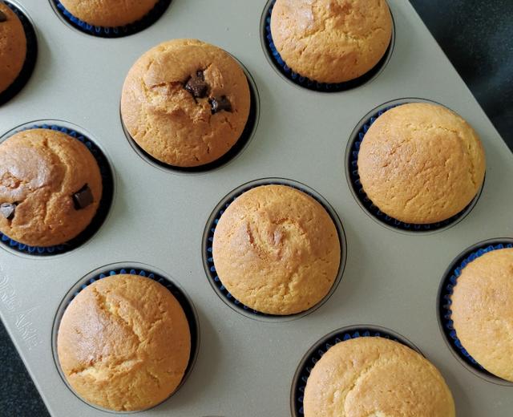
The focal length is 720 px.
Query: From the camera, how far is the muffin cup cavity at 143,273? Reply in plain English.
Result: About 34.7 centimetres from the camera.
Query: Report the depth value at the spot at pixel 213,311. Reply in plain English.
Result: It's 34.4 centimetres away.
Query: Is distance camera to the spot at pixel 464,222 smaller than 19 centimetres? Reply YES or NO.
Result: NO
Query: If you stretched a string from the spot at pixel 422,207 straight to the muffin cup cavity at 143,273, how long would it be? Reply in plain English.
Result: Looks like 13.9 centimetres.
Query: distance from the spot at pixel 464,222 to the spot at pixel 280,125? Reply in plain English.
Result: I get 10.3 centimetres.
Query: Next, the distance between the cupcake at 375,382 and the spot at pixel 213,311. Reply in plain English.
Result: About 8.2 centimetres.
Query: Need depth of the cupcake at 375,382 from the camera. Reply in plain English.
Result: The cupcake at 375,382 sits about 32.9 centimetres away.
